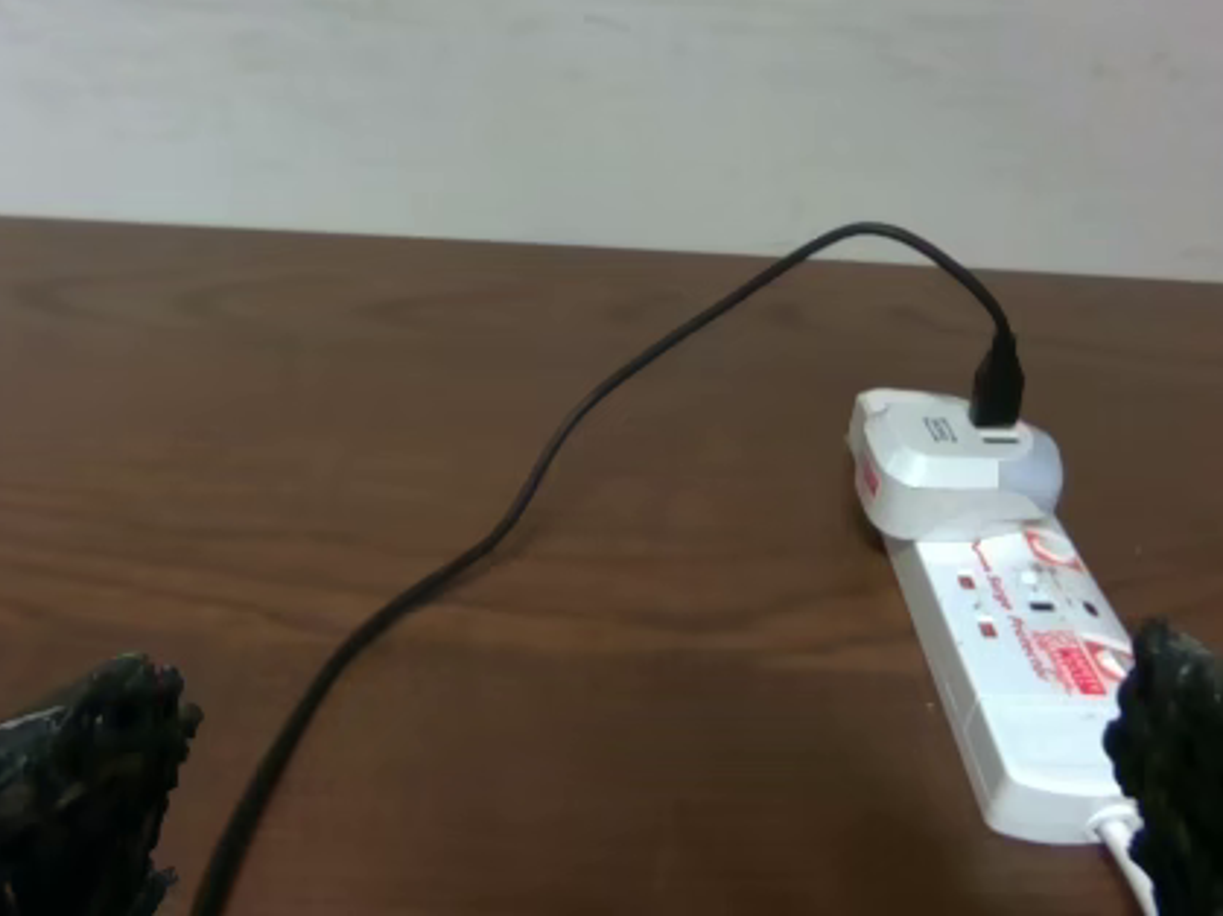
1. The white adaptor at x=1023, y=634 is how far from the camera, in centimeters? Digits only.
30.4
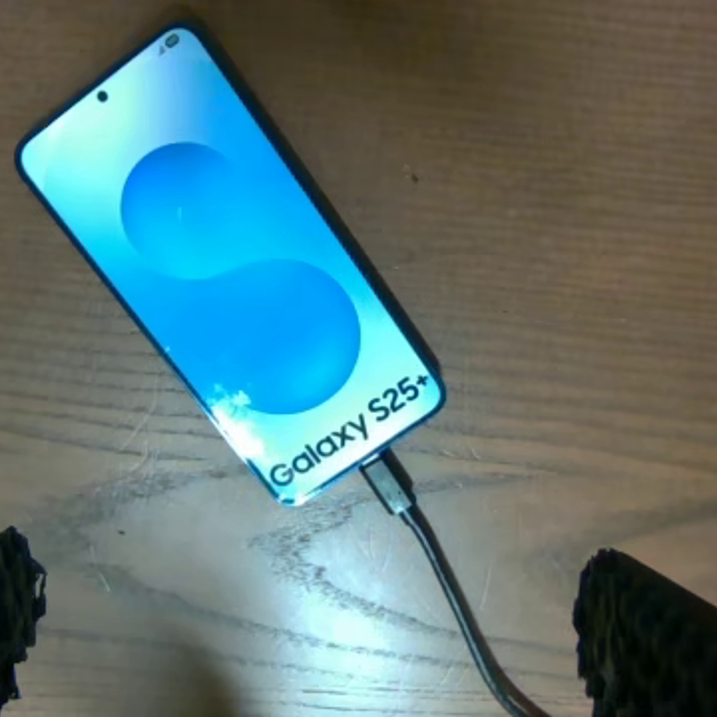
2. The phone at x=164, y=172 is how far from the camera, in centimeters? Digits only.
21.2
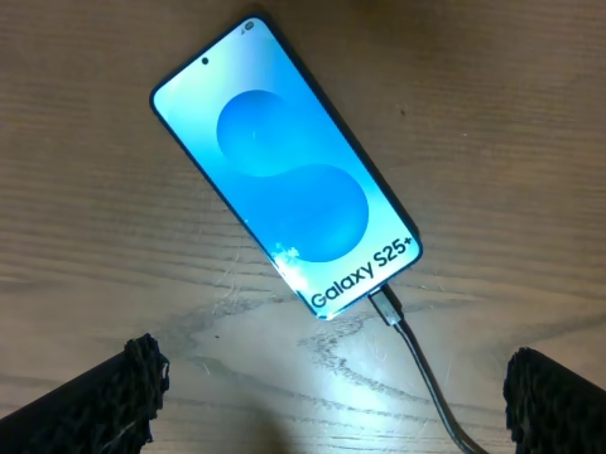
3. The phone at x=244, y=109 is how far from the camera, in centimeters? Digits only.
21.2
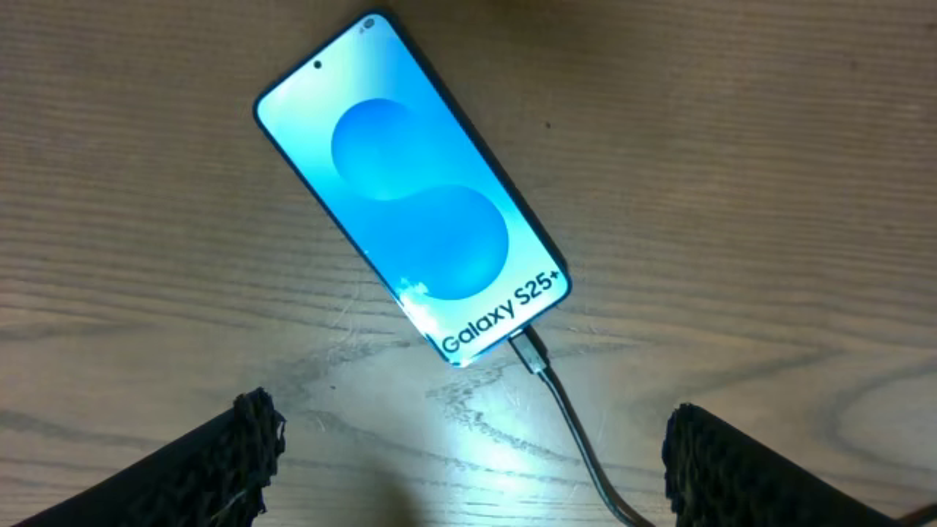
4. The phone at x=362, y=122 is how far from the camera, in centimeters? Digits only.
21.1
